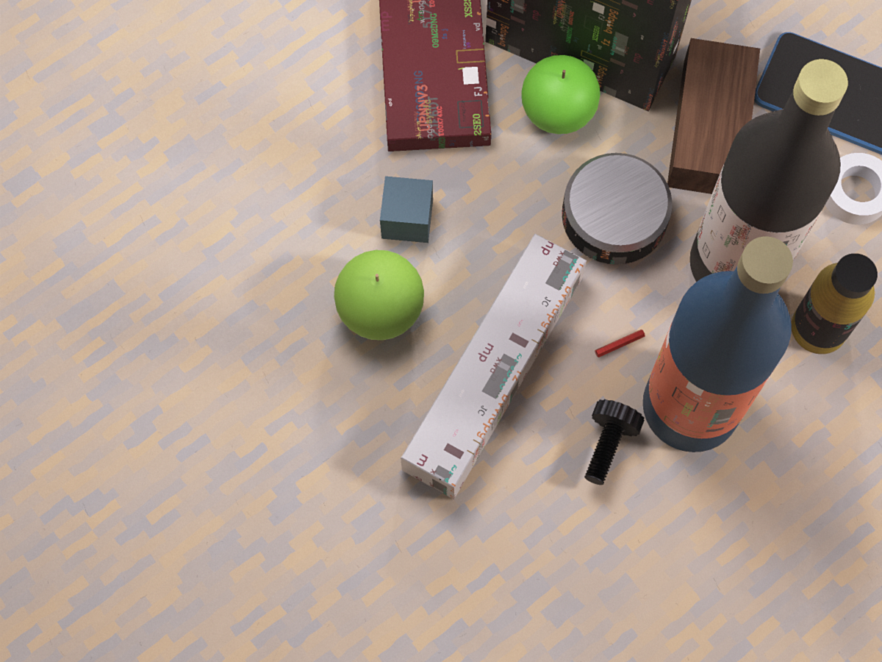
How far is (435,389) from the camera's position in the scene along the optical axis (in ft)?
4.005

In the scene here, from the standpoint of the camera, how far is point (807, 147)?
1.024 m

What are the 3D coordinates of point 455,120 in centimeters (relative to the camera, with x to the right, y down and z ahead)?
(1.2, -17.0, 127.2)

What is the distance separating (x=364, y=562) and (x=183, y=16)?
491 millimetres

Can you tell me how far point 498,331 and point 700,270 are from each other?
0.169 m

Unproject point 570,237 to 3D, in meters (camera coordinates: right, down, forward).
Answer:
(0.103, -0.074, 1.251)

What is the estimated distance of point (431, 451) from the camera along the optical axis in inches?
45.83

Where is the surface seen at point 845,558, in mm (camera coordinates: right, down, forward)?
(302, 170, 1177)

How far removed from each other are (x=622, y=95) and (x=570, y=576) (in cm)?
39.8

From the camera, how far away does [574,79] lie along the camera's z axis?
1.244 meters

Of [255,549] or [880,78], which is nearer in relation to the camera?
[255,549]

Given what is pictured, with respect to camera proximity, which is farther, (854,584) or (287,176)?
(287,176)

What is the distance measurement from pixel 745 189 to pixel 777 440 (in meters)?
0.232

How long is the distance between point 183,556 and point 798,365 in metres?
0.495

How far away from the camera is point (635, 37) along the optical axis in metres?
1.206

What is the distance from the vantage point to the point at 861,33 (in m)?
1.323

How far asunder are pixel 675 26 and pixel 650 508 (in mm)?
367

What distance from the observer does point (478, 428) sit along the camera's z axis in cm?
117.0

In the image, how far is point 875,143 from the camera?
1280 millimetres

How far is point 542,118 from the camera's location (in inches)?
49.43
